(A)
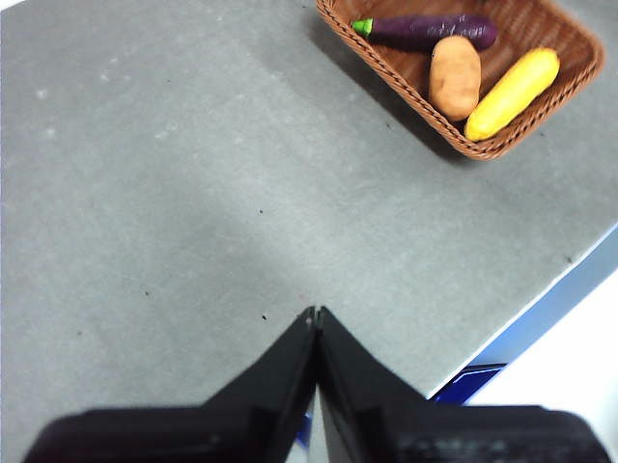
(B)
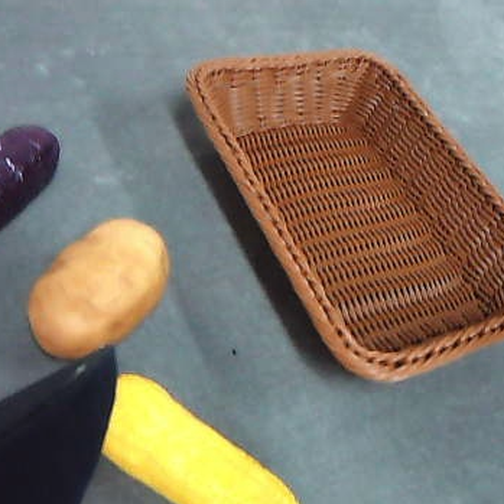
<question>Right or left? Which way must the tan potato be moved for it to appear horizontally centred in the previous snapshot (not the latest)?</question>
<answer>left</answer>
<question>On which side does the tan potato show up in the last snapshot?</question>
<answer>left</answer>
